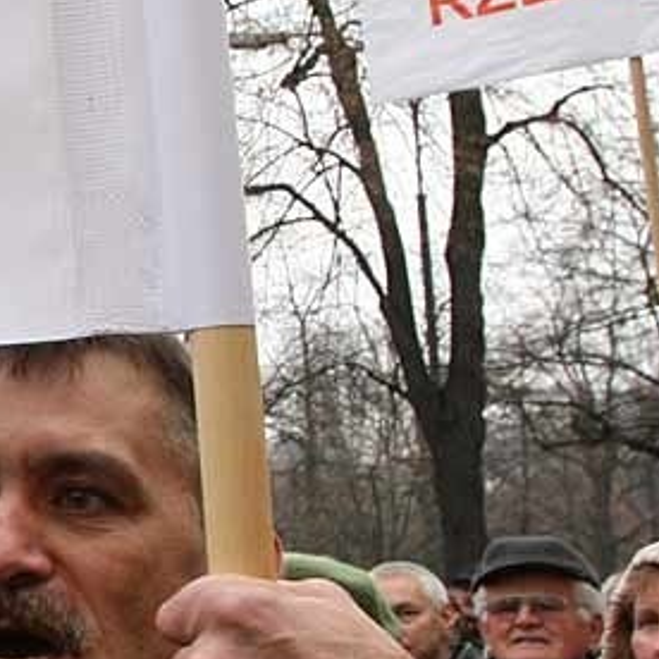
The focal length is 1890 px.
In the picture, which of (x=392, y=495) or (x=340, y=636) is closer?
(x=340, y=636)

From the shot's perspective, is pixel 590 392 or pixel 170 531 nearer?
pixel 170 531

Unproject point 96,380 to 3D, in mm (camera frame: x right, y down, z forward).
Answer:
(-217, 48, 1761)

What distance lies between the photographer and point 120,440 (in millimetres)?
1738

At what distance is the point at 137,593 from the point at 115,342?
0.80 feet

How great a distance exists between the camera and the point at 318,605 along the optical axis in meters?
1.40

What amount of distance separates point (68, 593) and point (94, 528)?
2.6 inches

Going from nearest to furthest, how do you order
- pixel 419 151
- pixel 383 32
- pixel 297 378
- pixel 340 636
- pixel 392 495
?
pixel 340 636 → pixel 383 32 → pixel 419 151 → pixel 297 378 → pixel 392 495

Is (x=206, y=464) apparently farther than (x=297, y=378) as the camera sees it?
No

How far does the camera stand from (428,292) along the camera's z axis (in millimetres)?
18408

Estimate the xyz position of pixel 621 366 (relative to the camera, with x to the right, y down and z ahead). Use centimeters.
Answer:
(362, 46, 2354)

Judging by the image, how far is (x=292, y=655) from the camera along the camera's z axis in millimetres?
1360

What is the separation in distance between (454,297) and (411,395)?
1.01 metres

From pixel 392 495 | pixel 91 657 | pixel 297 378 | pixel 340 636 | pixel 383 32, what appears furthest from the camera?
pixel 392 495

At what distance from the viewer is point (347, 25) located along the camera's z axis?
56.7ft

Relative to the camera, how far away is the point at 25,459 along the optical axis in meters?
1.70

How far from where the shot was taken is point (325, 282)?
18.6 metres

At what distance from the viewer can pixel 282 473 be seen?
28.6 meters

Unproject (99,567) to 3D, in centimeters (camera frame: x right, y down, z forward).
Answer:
(-21, 21, 168)

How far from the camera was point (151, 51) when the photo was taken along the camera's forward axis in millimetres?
1466

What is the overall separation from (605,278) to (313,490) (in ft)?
30.2

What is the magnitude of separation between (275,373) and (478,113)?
471 centimetres

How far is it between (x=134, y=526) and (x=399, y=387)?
18.4 m
